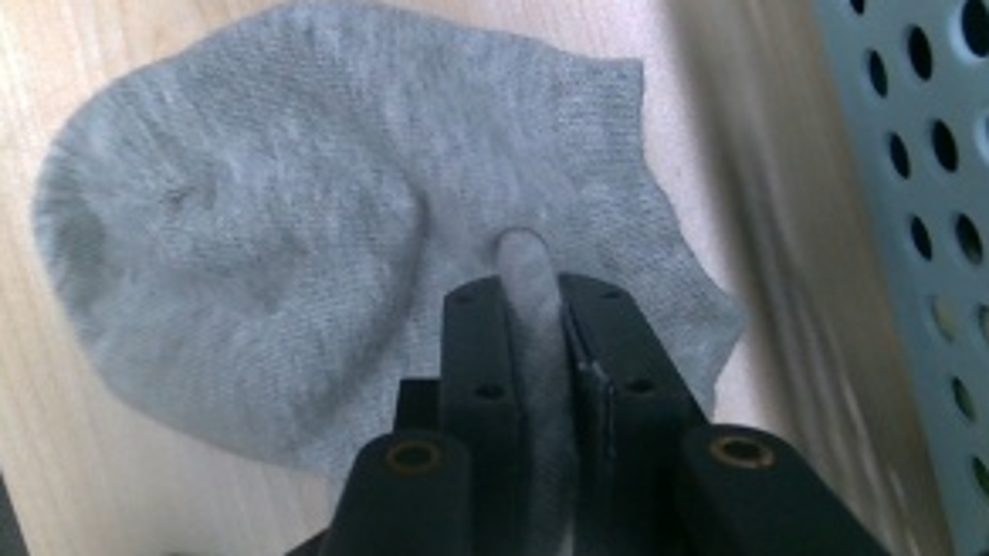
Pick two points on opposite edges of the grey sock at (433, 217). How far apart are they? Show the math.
Physical size ≈ 13.0 cm
Edge pixels: (55, 284), (649, 179)
Size in the image = √((649 − 55)² + (284 − 179)²) = 603 px
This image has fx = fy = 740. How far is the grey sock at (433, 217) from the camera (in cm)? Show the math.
Distance = focal length × physical size / size in the image = 740 × 13.0 / 603 = 16.0 cm
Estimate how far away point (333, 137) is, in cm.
14.7
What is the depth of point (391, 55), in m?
0.144
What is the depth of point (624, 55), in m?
0.155
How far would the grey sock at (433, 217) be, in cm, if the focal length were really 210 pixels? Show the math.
Distance = focal length × physical size / size in the image = 210 × 13.0 / 603 = 4.5 cm
